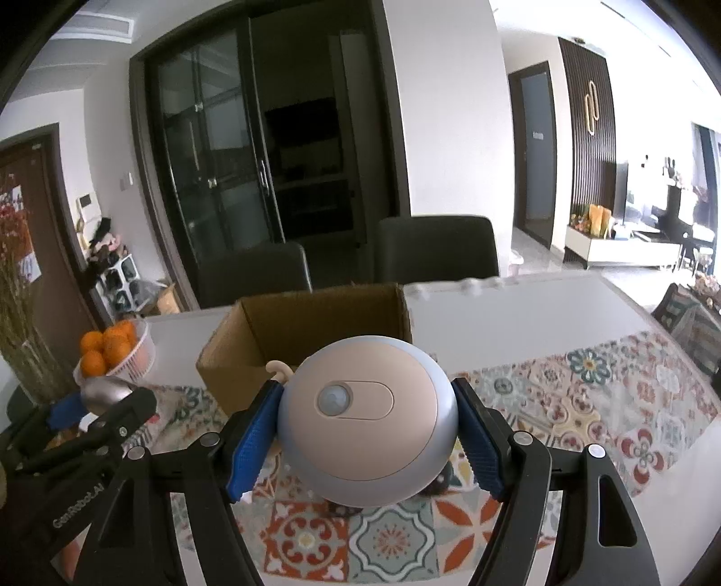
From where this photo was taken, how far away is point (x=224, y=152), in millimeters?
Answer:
1251 millimeters.
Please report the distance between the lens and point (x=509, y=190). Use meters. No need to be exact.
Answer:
1.28 meters.
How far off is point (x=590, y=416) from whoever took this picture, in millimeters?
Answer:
281 millimeters.
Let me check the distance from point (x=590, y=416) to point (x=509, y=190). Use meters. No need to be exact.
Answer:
1.37 meters.
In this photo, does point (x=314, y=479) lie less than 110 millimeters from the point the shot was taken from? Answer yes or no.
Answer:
Yes.
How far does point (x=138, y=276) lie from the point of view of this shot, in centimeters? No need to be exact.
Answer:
146 centimeters.
